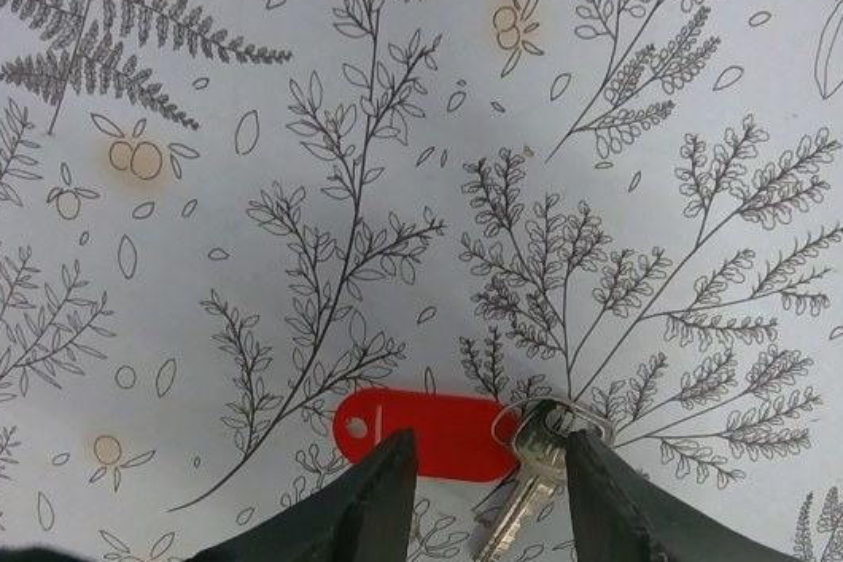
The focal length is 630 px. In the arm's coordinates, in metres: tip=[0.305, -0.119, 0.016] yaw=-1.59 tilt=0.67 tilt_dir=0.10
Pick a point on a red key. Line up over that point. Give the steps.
Red key: pixel (452, 425)
Spot straight below the gripper: (496, 435)
Offset right in the image ≈ -0.011 m
Offset up in the image ≈ 0.002 m
Image right, in the arm's axes = (cos(yaw), sin(yaw)) = (cos(-1.59), sin(-1.59)) = (-0.019, -1.000)
Image up, in the arm's axes = (-sin(yaw), cos(yaw)) = (1.000, -0.019)
Move = offset right × image right + offset up × image up = -0.011 × (-0.019, -1.000) + 0.002 × (1.000, -0.019) = (0.002, 0.011) m
Goal = tip + move = (0.305, -0.119) + (0.002, 0.011) = (0.307, -0.108) m
Distance to move = √(0.002² + 0.011²) = 0.011 m
Lined up already (within 0.02 m)? 0.011 < 0.02, so yes
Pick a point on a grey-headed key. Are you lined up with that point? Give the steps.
Grey-headed key: pixel (538, 441)
Spot straight below the gripper: (496, 435)
Offset right in the image ≈ 0.011 m
Offset up in the image ≈ -0.002 m
Image right, in the arm's axes = (cos(yaw), sin(yaw)) = (cos(-1.59), sin(-1.59)) = (-0.019, -1.000)
Image up, in the arm's axes = (-sin(yaw), cos(yaw)) = (1.000, -0.019)
Move = offset right × image right + offset up × image up = 0.011 × (-0.019, -1.000) + (-0.002) × (1.000, -0.019) = (-0.002, -0.011) m
Goal = tip + move = (0.305, -0.119) + (-0.002, -0.011) = (0.303, -0.130) m
Distance to move = √((-0.002)² + (-0.011)²) = 0.011 m
Lined up (within 0.02 m)? 0.011 < 0.02, so yes
